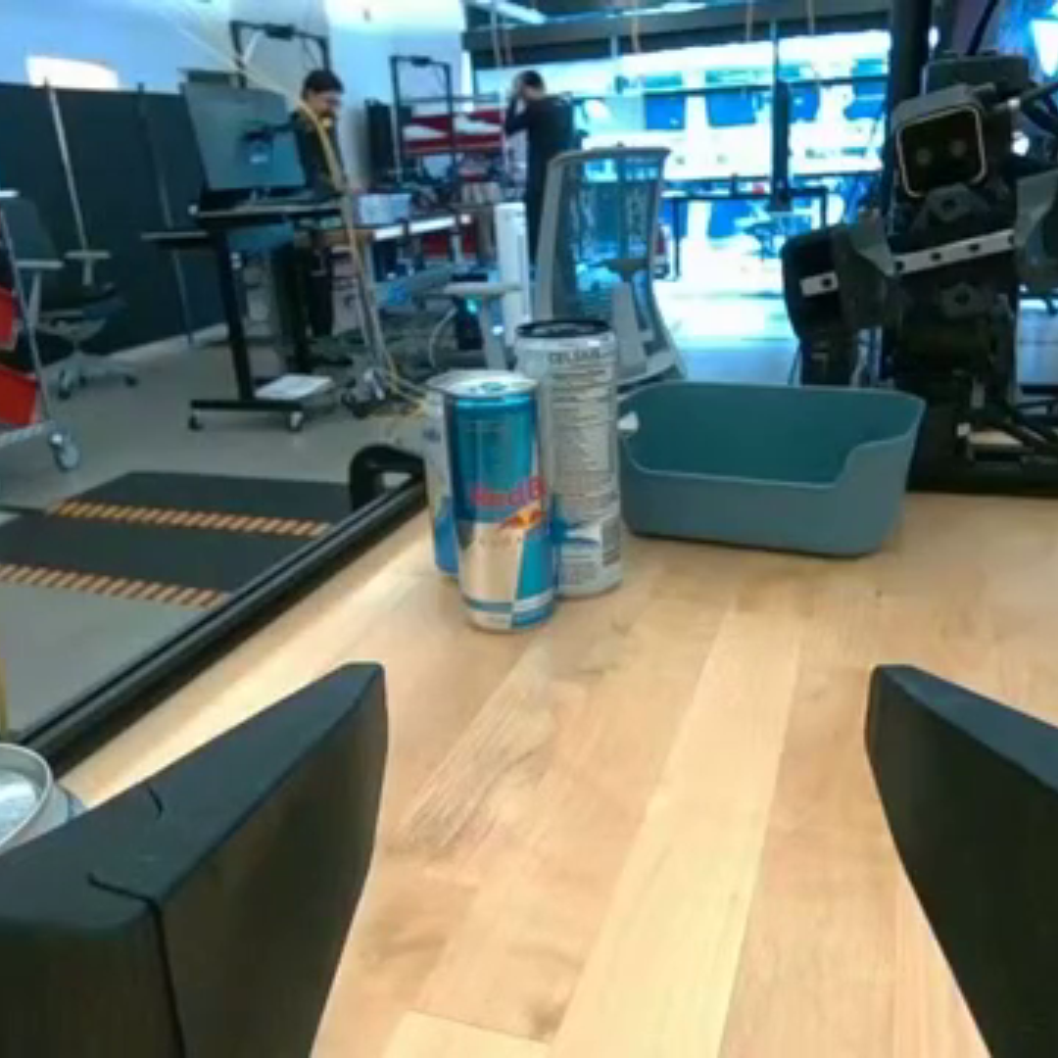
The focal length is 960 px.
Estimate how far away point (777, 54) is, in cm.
367.0
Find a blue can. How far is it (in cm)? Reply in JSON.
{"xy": [489, 398], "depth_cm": 52.5}
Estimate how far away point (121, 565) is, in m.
2.823
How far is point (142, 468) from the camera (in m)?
3.686
